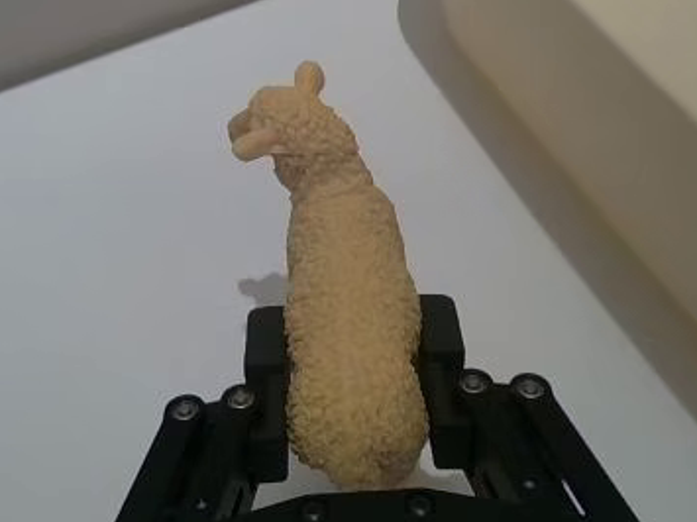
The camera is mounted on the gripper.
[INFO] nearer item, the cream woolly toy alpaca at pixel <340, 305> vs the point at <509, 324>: The cream woolly toy alpaca at pixel <340, 305>
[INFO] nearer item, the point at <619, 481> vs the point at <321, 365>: The point at <321, 365>
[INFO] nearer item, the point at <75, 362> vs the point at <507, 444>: The point at <507, 444>
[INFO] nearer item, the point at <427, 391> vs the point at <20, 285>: The point at <427, 391>
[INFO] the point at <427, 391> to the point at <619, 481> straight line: 8 centimeters
